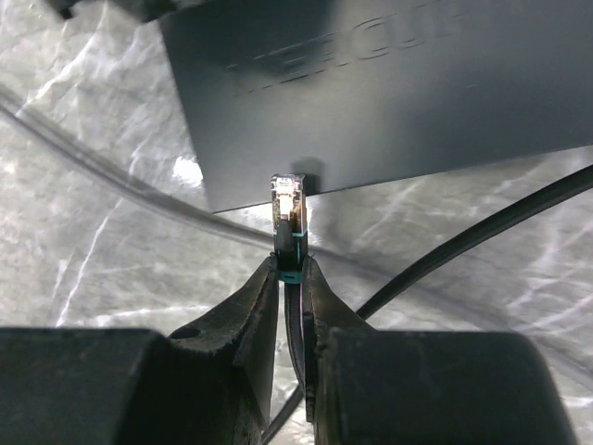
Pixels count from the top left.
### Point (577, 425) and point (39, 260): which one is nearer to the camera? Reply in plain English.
From the camera's viewpoint, the closer of point (577, 425) and point (39, 260) is point (577, 425).

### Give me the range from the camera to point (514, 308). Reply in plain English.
From the lens, point (514, 308) is about 16.2 cm away.

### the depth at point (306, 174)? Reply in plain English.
Seen from the camera, point (306, 174) lies at a depth of 14.4 cm.

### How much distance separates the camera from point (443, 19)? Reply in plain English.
Point (443, 19) has a depth from the camera of 11.8 cm.

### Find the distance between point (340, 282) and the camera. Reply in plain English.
The distance from the camera to point (340, 282) is 18.2 cm.

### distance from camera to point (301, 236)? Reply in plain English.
In this image, the depth of point (301, 236) is roughly 14.0 cm.

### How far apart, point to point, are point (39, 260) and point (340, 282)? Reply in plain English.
Point (39, 260) and point (340, 282) are 19.7 cm apart.

